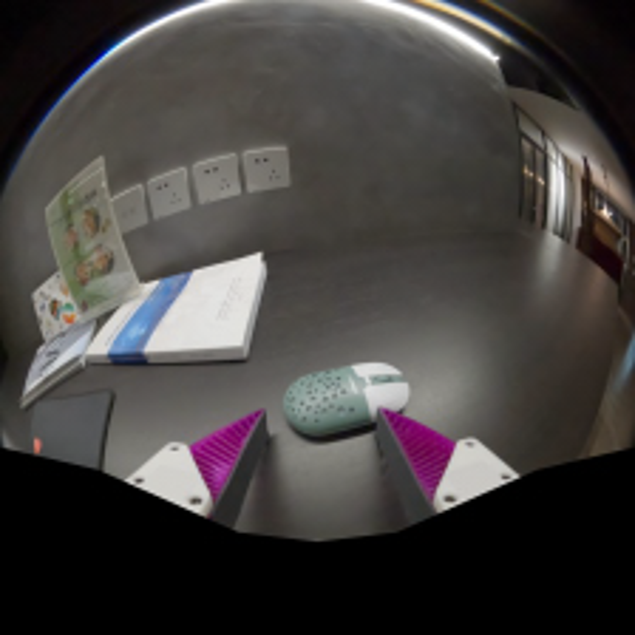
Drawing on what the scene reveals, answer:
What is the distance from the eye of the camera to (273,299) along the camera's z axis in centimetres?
37.7

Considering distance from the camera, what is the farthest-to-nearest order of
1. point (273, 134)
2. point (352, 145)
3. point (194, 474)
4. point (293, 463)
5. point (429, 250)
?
point (429, 250) → point (352, 145) → point (273, 134) → point (293, 463) → point (194, 474)

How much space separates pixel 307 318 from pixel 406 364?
144mm

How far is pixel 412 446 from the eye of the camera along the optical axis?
0.353ft

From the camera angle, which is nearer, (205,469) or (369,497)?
(205,469)

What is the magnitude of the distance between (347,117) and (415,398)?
536 millimetres

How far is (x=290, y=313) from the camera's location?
34.4 cm

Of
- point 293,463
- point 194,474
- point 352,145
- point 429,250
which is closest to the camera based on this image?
point 194,474

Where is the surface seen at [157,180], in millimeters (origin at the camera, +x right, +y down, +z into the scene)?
(-317, -270, 353)

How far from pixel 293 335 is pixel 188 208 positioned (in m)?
0.348

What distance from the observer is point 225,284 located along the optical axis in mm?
369

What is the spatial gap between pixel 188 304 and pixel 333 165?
1.294ft

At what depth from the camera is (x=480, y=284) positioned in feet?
1.234

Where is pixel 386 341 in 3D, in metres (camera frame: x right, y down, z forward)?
(0.080, 0.029, 0.281)

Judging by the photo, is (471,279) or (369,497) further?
(471,279)

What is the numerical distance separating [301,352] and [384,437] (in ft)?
0.503

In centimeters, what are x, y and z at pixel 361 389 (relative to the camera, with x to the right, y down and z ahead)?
(3.5, 5.8, 19.1)

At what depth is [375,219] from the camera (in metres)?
0.551

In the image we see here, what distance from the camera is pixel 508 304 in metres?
0.320

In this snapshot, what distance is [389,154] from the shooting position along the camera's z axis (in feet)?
1.532

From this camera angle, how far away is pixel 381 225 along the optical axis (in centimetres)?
56.4

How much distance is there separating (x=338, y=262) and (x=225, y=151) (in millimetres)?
322

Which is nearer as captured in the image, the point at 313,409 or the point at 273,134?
the point at 313,409
